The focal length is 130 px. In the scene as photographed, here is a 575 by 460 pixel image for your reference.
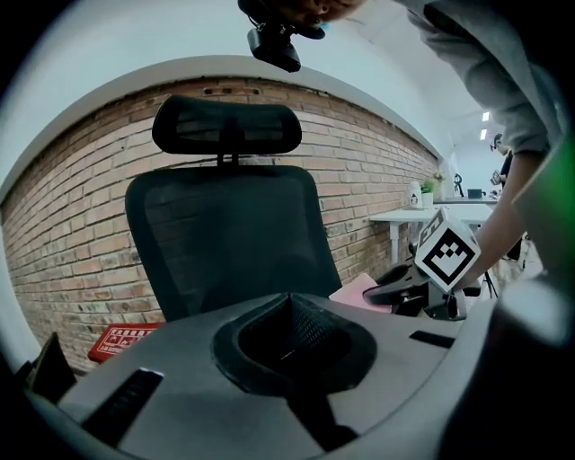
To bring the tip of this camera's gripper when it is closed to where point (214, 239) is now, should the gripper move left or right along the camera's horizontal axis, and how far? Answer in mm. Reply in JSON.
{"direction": "left", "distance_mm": 182}

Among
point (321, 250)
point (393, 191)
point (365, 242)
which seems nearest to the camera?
point (321, 250)

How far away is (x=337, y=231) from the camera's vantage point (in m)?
0.622

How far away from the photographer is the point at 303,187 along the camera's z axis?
453 millimetres

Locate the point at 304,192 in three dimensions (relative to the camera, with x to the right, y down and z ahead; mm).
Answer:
(58, -122, 449)

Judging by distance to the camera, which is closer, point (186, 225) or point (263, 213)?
point (186, 225)

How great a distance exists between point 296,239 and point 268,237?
8.4 cm

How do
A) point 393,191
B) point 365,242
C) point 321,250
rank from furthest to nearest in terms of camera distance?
point 393,191 > point 365,242 > point 321,250

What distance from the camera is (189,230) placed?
278mm

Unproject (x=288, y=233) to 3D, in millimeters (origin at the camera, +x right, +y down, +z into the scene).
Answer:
(6, 14, 393)

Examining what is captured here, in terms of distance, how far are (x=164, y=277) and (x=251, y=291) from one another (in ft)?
0.669

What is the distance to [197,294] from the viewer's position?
0.257 meters

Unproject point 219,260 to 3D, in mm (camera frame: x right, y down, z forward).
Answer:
(-159, 75, 295)

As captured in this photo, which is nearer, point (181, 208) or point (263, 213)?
point (181, 208)

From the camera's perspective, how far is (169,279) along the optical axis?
0.233 m

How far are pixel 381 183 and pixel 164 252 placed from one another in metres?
1.099

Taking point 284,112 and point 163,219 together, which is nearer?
point 163,219

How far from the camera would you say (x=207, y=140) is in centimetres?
27.1

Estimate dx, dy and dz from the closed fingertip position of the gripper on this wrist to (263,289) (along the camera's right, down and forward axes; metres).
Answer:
(-0.067, 0.102, 0.212)

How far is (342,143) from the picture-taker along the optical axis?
0.636 meters

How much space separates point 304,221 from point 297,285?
0.638 feet

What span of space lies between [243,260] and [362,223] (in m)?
0.650

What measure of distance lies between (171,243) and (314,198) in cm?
44.0

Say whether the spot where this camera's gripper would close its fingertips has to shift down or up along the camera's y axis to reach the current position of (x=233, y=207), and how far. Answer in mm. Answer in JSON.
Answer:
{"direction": "up", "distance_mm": 107}

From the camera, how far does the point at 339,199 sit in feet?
2.051

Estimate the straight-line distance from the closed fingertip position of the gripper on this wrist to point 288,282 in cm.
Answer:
26.1

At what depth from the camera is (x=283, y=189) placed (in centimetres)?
41.9
